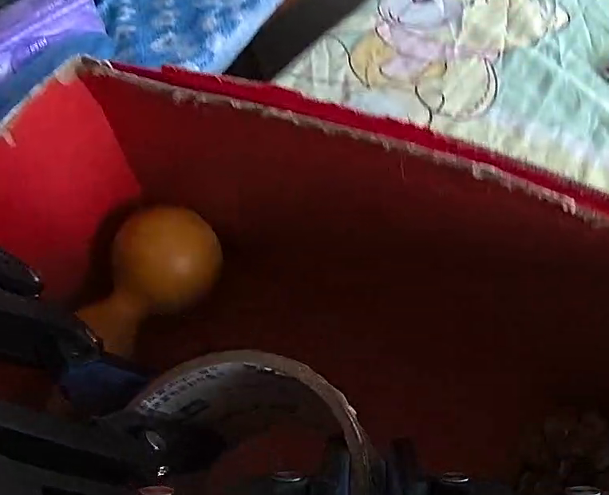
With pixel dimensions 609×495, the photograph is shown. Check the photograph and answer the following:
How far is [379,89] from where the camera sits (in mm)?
398

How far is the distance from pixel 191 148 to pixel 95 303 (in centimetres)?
11.2

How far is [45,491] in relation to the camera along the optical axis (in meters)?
0.110

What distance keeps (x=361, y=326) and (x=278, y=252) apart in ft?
0.173

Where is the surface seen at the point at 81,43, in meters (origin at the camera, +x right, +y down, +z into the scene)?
(-0.205, -0.187, 0.495)

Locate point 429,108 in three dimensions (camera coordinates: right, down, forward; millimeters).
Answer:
(80, -92, 378)

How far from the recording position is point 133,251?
0.273 m

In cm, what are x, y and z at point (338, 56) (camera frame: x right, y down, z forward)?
(2.3, -14.3, 43.0)

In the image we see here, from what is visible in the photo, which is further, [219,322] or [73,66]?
[219,322]

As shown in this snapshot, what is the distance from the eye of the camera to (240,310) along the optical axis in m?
0.299

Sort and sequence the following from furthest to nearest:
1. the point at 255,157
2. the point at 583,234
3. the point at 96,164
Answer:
the point at 96,164 > the point at 255,157 > the point at 583,234

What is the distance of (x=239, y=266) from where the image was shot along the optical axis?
1.022ft

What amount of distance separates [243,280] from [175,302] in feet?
0.140

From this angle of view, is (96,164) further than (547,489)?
Yes

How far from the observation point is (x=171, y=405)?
6.33 inches

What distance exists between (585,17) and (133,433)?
46.2 cm

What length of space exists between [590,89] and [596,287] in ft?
0.847

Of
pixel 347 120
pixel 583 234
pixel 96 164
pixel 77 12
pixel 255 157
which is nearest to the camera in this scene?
pixel 583 234

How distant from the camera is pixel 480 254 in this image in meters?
0.194

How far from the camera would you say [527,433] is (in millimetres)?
216

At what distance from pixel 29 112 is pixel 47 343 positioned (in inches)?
4.47

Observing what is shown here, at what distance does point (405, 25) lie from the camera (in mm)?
445

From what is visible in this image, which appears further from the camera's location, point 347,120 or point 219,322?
point 219,322
